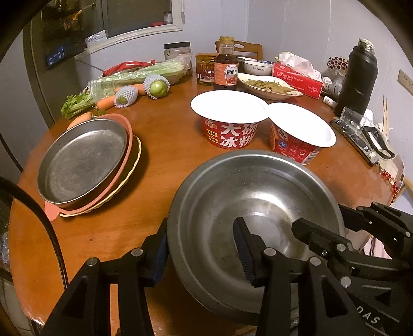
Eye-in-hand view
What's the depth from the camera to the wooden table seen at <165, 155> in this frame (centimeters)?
20.9
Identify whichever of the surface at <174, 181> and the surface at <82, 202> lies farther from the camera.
surface at <174, 181>
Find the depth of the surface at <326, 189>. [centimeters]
11.9
